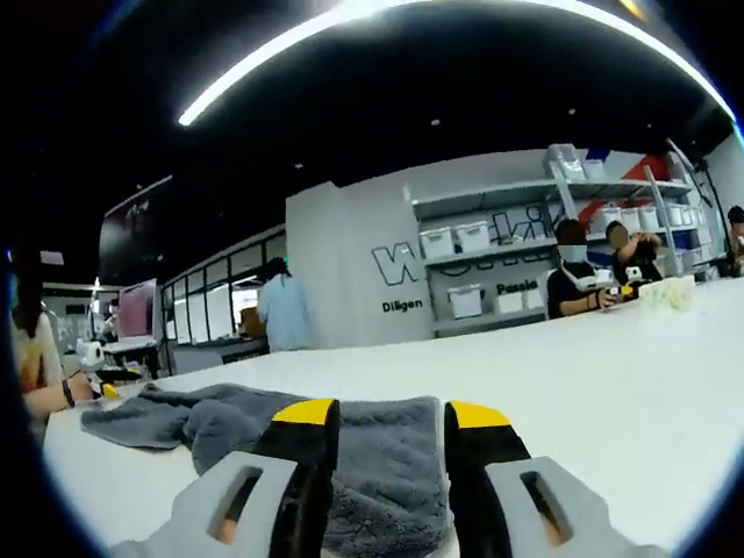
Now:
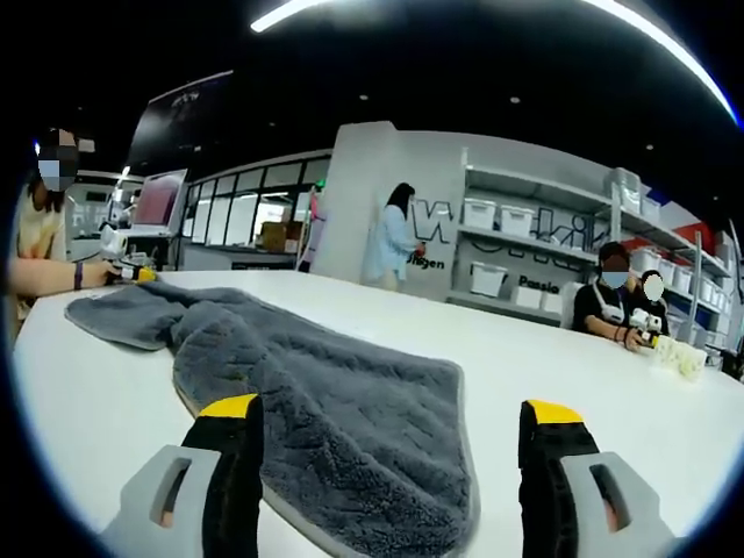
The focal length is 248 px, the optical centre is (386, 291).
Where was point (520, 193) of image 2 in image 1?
[469, 208]
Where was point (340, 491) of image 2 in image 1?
[333, 519]
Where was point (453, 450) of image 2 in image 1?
[431, 471]
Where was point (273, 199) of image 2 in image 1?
[244, 285]
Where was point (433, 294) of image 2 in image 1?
[419, 334]
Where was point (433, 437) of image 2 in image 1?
[411, 465]
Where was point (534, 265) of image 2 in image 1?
[505, 270]
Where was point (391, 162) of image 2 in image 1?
[342, 220]
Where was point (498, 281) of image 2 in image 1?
[476, 299]
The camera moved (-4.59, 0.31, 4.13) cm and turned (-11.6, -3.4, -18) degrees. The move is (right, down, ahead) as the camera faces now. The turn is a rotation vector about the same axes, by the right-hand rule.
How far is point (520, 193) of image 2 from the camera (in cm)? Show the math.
Same point in image 1: (469, 208)
Lens distortion: too large to triangulate
Depth by eye ≈ 209.4 cm
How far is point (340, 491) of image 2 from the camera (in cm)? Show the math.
Same point in image 1: (333, 519)
Lens distortion: too large to triangulate
Depth by eye ≈ 10.4 cm
